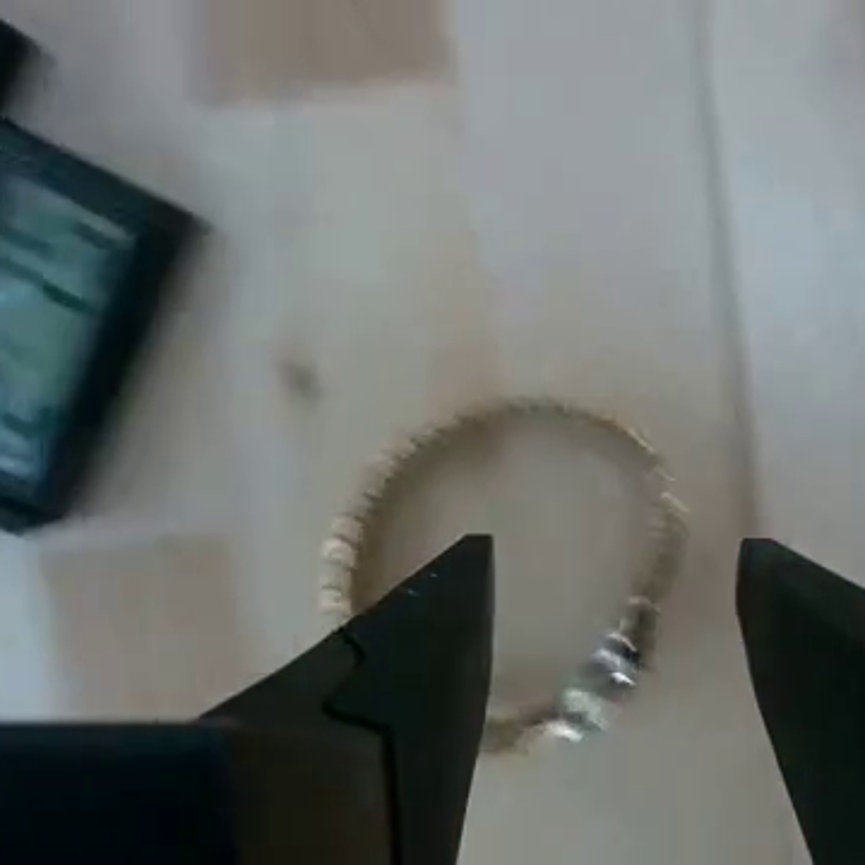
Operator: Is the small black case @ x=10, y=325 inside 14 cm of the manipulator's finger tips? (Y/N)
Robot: Y
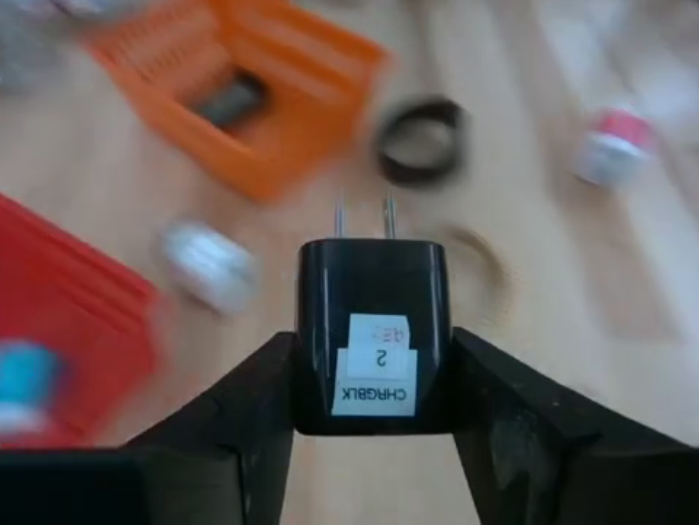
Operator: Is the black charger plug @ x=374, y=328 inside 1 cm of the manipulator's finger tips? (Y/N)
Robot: N
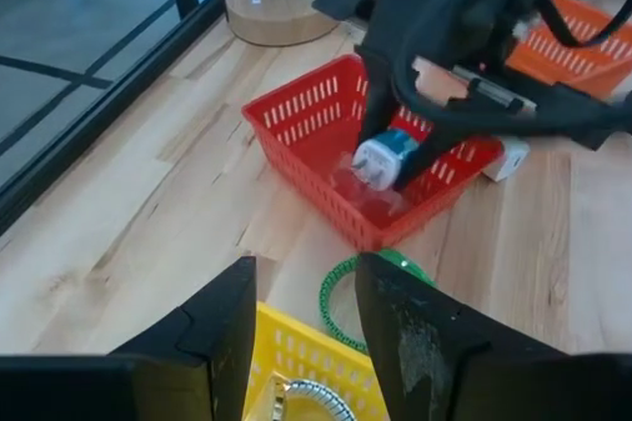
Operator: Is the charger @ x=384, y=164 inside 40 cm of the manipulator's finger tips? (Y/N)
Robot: Y
